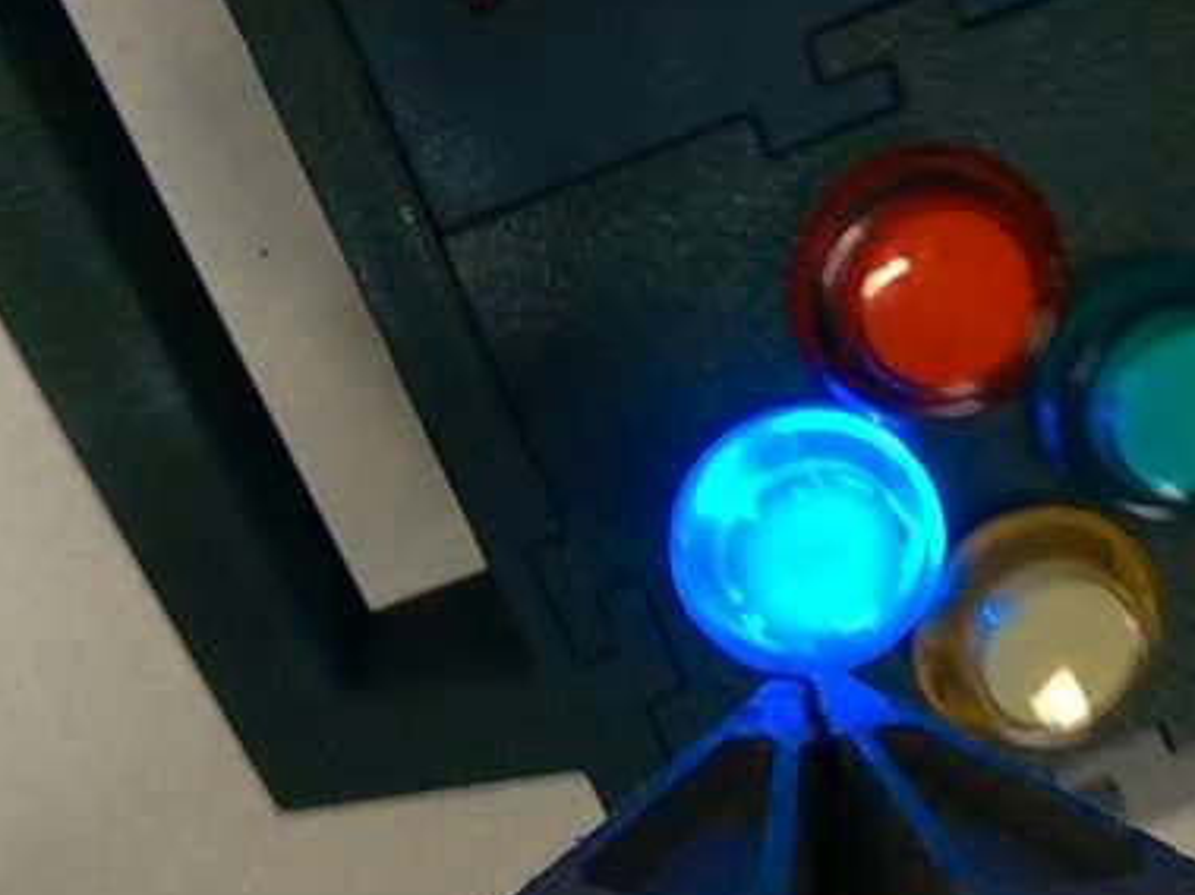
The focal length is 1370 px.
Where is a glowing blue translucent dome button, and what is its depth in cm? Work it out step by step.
Location: (811, 540)
Edge pixels: (677, 584), (937, 497)
Span in the image = √((937 - 677)² + (584 - 497)²) = 274 px
Real span ≈ 3.2 cm
Distance from the camera = focal length × real span / span in the image = 1370 × 3.2 / 274 = 16.0 cm
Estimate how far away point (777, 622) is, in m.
0.160
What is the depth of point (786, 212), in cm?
15.4
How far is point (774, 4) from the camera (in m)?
0.147
